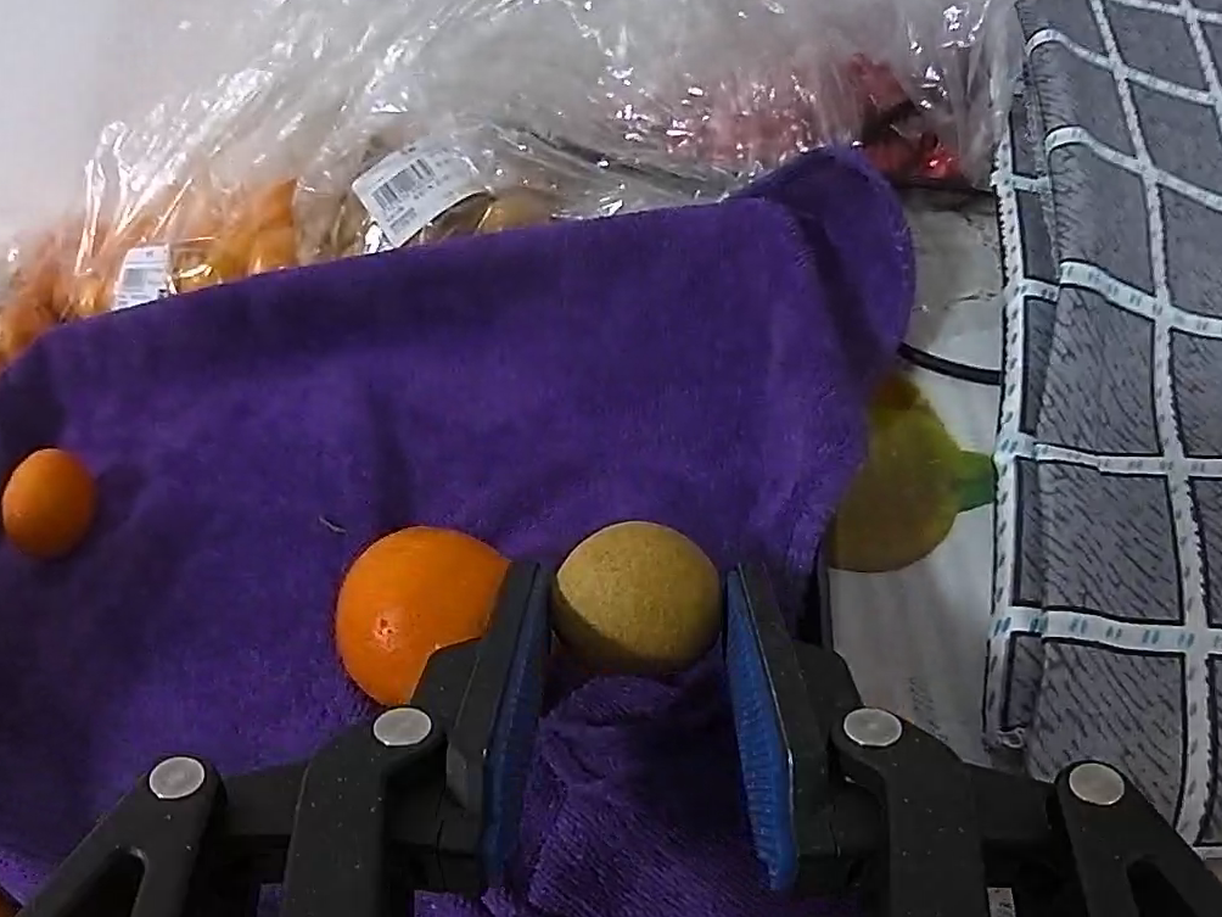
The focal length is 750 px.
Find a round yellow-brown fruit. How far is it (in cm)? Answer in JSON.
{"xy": [638, 598], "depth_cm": 11.0}
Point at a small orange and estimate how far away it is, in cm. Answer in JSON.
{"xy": [48, 501], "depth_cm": 19.8}
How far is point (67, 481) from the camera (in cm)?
20.6
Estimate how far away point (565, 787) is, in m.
0.127
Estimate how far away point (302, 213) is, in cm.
29.0
